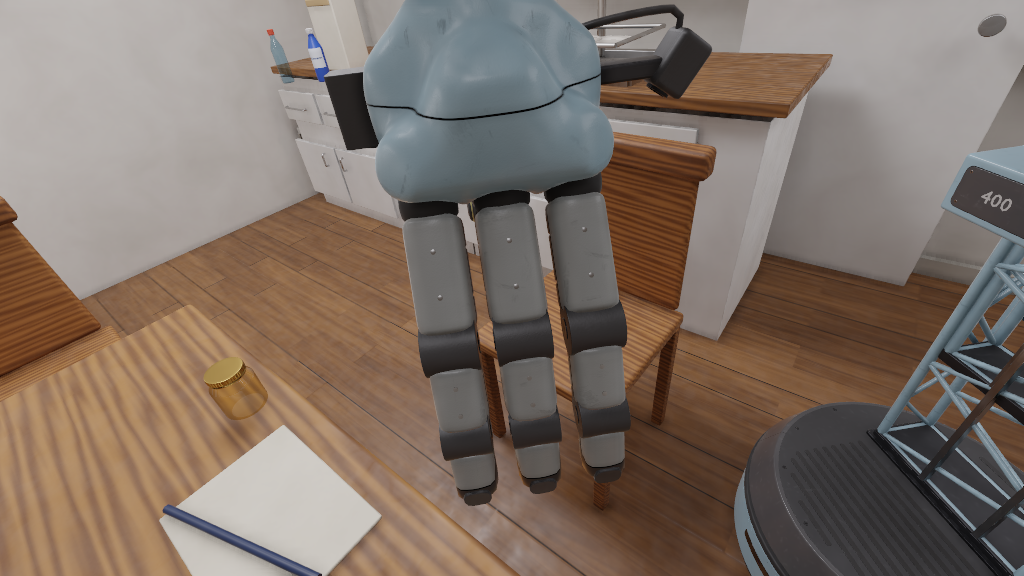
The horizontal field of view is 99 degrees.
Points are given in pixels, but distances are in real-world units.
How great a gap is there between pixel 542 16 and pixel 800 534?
1.125 meters

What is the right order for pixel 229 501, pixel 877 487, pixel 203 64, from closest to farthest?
pixel 229 501, pixel 877 487, pixel 203 64

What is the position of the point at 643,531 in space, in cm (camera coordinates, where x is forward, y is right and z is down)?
(122.1, 36.4, 67.5)

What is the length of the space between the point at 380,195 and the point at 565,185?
8.952 ft

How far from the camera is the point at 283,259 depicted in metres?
2.638

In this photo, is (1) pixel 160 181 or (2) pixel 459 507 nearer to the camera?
(2) pixel 459 507

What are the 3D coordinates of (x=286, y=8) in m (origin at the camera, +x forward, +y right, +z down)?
(2.858, -1.462, -1.812)

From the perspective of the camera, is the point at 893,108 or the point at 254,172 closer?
the point at 893,108

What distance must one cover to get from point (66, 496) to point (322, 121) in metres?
2.487

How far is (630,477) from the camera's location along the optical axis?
4.425 feet

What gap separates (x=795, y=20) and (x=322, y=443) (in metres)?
2.105

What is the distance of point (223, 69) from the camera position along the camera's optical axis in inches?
105.96

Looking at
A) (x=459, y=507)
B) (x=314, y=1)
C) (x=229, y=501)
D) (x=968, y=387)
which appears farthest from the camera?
(x=314, y=1)

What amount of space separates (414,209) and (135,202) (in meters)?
3.237

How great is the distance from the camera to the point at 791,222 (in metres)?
2.056

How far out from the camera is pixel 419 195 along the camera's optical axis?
0.540 ft

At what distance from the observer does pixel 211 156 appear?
2781 mm

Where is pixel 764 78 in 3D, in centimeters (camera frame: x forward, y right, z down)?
(140.1, 80.3, -66.6)

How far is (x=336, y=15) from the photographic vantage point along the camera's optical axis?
6.973 feet

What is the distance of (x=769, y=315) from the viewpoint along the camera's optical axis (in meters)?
1.854

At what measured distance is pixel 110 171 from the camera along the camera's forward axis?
7.964 feet

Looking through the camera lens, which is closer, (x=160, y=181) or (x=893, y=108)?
(x=893, y=108)

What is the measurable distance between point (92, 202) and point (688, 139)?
302.5 cm
